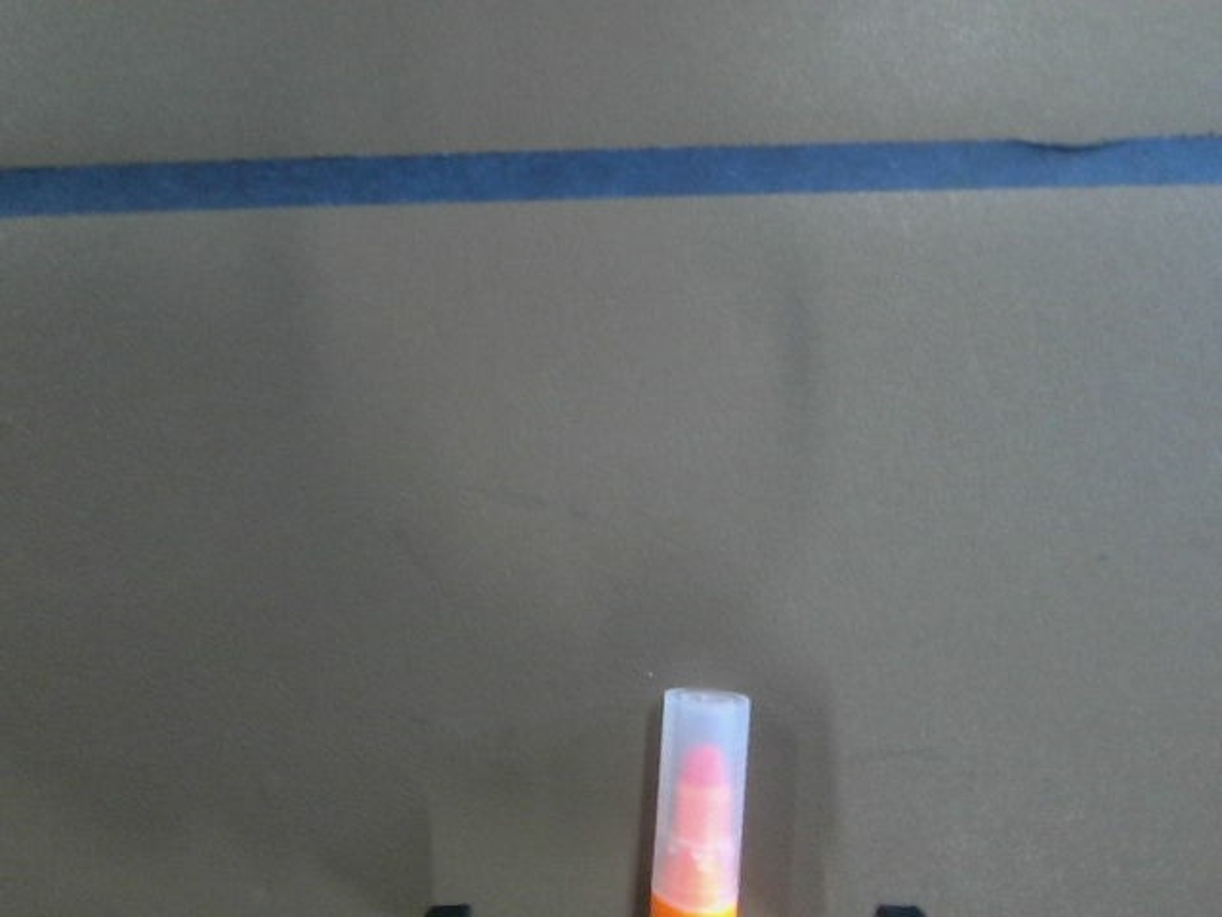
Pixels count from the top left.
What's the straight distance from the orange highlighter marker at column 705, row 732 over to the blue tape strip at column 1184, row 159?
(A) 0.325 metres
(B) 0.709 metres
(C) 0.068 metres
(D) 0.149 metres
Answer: (D)
